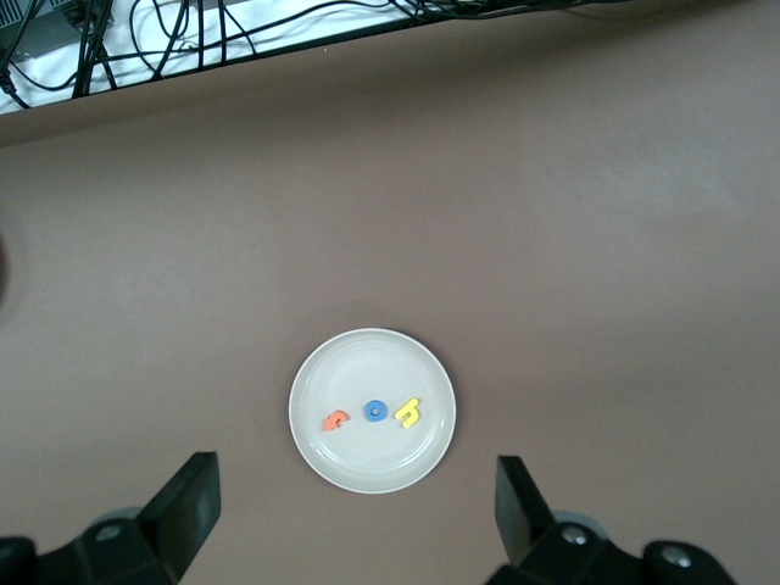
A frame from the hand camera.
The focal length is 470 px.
the plate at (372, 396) forward separation from the jaw tips along the gripper's axis: 15.9 in
